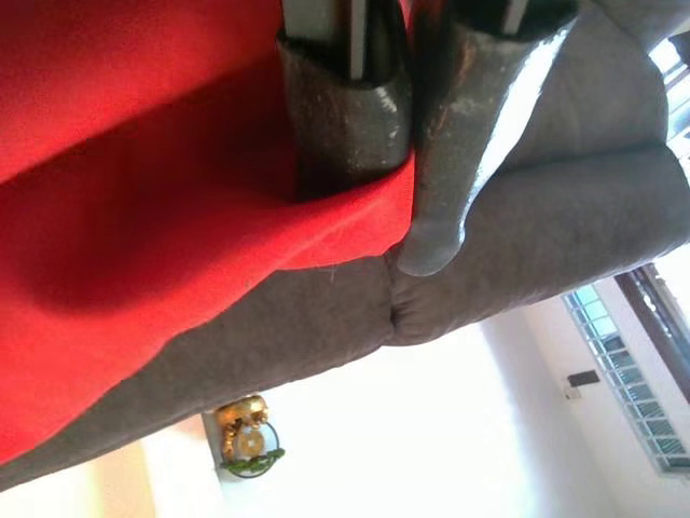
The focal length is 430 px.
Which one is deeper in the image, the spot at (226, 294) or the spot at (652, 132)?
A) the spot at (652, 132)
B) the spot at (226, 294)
A)
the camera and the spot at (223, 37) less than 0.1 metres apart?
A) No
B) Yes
B)
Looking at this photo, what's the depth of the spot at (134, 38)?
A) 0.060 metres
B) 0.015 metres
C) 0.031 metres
A)
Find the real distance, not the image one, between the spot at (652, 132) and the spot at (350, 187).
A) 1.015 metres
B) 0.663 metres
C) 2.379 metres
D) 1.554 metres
A)
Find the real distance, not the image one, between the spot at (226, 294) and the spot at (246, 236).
0.009 metres
